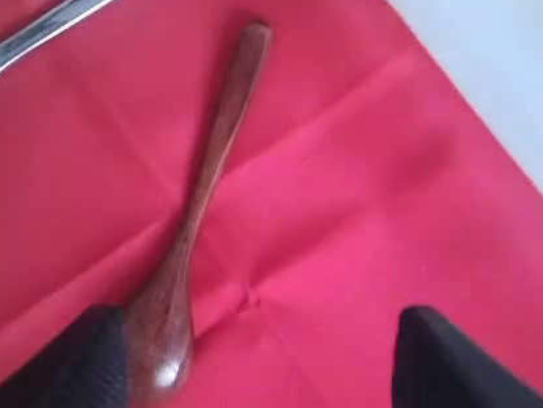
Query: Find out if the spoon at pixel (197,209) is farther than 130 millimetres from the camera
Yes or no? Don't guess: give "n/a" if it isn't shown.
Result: yes
